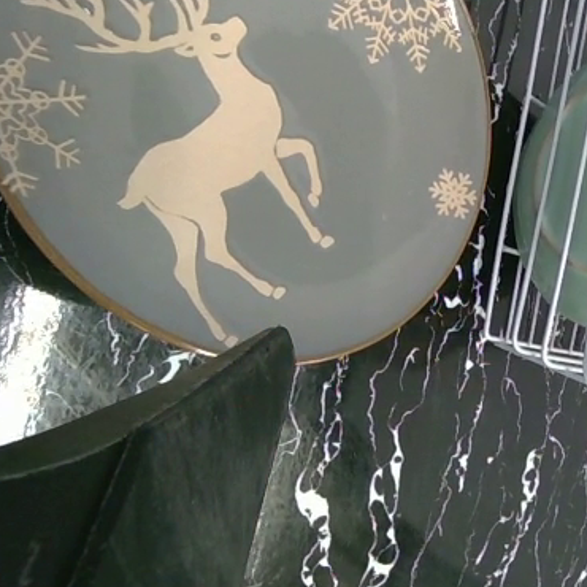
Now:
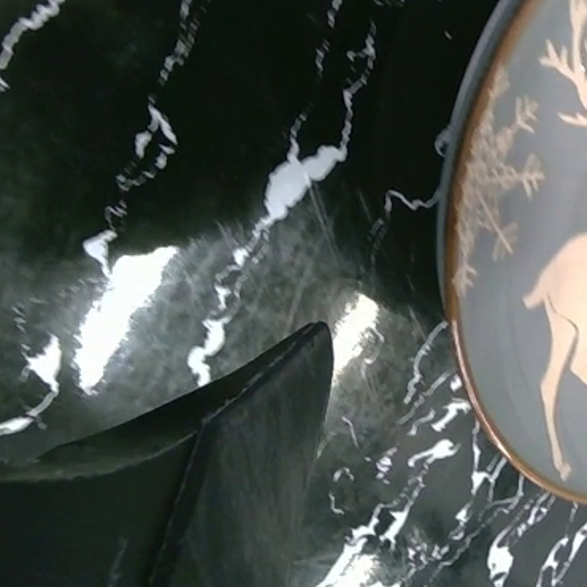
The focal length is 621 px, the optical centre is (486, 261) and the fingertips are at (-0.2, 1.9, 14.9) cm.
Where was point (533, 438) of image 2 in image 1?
[182, 318]
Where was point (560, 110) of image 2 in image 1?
[75, 42]
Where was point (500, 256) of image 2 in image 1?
[65, 165]
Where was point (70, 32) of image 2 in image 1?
out of view
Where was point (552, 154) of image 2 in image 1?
[86, 78]
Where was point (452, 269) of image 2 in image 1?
out of view
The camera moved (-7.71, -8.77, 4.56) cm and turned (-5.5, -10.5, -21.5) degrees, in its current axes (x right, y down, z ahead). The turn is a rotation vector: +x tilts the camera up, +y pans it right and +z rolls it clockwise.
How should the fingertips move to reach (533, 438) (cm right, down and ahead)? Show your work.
In image 1: (182, 318)
Lens distortion: small
Corrected for the turn = (182, 318) rotated by (5.5, 10.5, 21.5) degrees = (321, 170)
Shift in y = 170 - 438 = -268 px
Pixels from centre = 170 - 261 = -91 px
Depth = (focal length * move down - pixels from centre * move ahead) / shift = (621 * (-8.77) - (-91) * 4.56) / (-268) = (-5446.17 - (-414.96)) / (-268) = -5031.21 / (-268) = 18.8 cm
Right of the camera = (x - centre x) * depth / focal length = (533 - 486) * 18.8 / 621 = 1.4 cm
Down from the camera = (y - centre y) * depth / focal length = (438 - 261) * 18.8 / 621 = 5.4 cm
From the fingertips = (right, down, depth) - fingertips = (1.4, 5.4, 18.8) - (-0.2, 1.9, 14.9) = (1.6, 3.5, 3.9) cm
Between the fingers? no
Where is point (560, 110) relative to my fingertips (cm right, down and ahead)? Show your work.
In image 1: (75, 42)
Lens distortion: small
Corrected for the turn = (75, 42) rotated by (5.5, 10.5, 21.5) degrees = (316, -117)
Shift in x = 316 - 560 = -244 px
Pixels from centre = 316 - 486 = -170 px
Depth = (focal length * move right - pixels from centre * move ahead) / shift = (621 * (-7.71) - (-170) * 4.56) / (-244) = (-4787.91 - (-775.2)) / (-244) = -4012.71 / (-244) = 16.4 cm
Right of the camera = (x - centre x) * depth / focal length = (560 - 486) * 16.4 / 621 = 2.0 cm
Down from the camera = (y - centre y) * depth / focal length = (110 - 261) * 16.4 / 621 = -4.0 cm
From the fingertips = (right, down, depth) - fingertips = (2.0, -4.0, 16.4) - (-0.2, 1.9, 14.9) = (2.2, -5.9, 1.5) cm
Between the fingers? no
